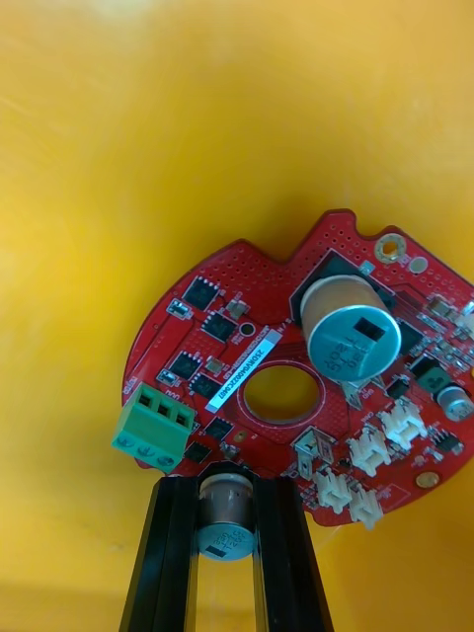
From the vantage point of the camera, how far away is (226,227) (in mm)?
80

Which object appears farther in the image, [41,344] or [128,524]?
[128,524]

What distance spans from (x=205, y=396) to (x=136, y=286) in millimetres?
32

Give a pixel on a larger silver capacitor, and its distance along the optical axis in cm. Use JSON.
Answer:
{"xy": [346, 332], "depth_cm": 6.5}

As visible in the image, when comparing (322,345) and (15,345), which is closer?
(322,345)

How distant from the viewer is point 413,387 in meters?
0.090

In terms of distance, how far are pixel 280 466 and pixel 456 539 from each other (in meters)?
0.051

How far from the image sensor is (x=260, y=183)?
0.251 ft

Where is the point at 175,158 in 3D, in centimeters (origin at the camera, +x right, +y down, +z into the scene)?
(-1.0, -2.8, 7.3)

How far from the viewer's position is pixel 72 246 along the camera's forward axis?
3.14 inches

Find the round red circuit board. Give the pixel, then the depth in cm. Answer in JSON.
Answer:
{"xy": [223, 332], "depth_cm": 8.7}

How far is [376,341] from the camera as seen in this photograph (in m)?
0.065

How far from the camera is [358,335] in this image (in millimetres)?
65

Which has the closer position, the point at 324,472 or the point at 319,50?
the point at 319,50

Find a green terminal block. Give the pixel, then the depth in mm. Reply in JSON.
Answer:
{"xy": [153, 425], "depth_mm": 87}

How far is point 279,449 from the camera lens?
10.5 cm

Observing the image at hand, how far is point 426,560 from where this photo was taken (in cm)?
10.9

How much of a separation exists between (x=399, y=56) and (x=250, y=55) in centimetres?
2.6

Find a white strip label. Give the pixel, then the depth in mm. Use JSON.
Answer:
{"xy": [244, 370], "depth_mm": 93}

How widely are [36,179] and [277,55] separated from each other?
49mm

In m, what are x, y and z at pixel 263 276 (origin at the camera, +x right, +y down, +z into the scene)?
(0.007, -0.006, 0.081)
